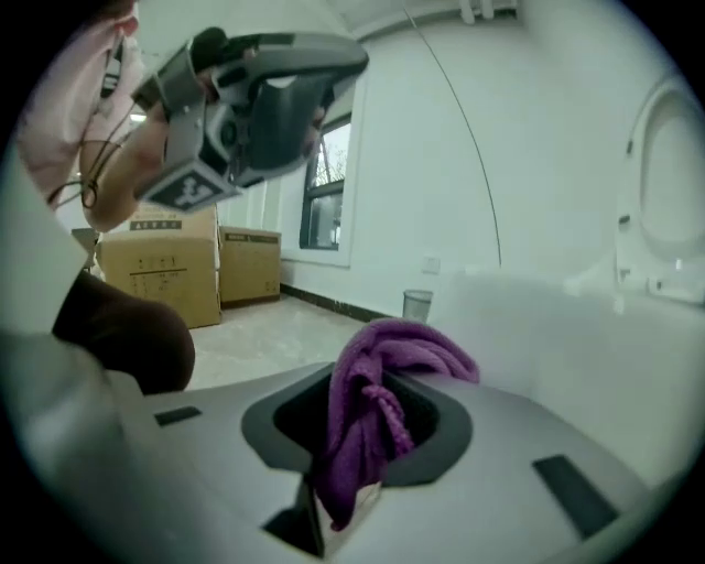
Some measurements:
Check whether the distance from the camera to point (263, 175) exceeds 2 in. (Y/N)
Y
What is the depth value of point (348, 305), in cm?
109.3 cm
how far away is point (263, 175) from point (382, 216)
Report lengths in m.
0.913 m
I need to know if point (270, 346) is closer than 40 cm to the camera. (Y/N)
N
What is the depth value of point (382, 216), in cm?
95.0 cm
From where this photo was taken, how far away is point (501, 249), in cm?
61.3 cm
